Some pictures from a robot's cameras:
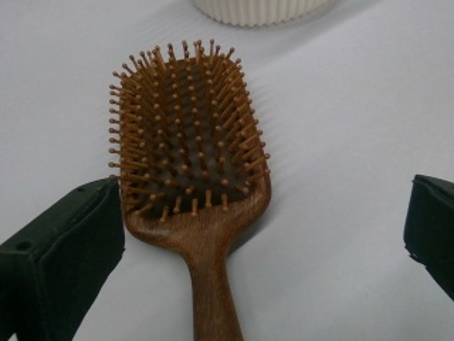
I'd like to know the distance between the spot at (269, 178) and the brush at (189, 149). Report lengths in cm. 5
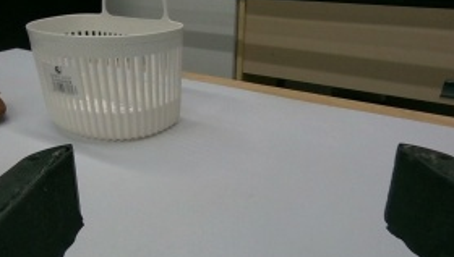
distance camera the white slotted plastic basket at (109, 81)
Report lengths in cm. 31
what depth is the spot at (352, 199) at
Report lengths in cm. 27
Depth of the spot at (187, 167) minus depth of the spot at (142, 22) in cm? -9
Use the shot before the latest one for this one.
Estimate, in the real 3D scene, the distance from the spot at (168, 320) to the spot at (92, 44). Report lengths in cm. 23
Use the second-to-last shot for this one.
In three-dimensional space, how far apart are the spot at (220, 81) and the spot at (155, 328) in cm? 14
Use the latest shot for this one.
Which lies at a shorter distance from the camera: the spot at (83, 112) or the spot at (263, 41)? spot at (83, 112)
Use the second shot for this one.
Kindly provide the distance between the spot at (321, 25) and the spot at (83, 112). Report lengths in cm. 125
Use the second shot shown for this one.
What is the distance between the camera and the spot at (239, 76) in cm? 162
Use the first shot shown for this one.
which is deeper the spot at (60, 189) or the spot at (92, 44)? spot at (92, 44)
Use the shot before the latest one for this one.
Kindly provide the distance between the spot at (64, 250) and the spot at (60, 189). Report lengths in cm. 15
